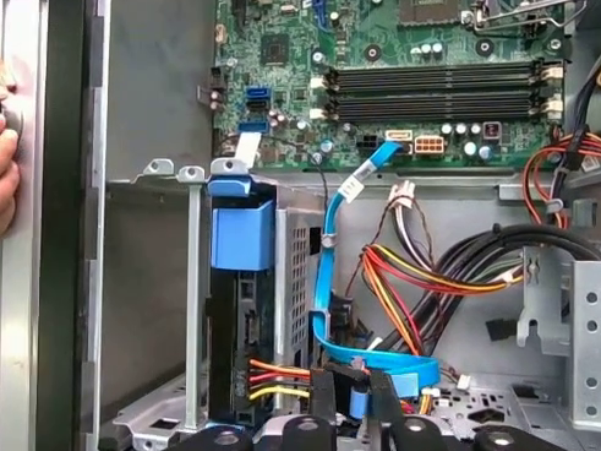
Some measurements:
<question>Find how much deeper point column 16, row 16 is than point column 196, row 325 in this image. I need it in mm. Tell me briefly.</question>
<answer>Close to 214 millimeters.</answer>
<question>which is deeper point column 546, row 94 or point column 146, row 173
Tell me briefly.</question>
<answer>Looks like point column 546, row 94.</answer>
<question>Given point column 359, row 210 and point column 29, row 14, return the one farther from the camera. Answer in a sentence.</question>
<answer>Point column 29, row 14 is further away.</answer>
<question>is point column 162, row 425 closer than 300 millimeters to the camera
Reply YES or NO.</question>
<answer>YES.</answer>
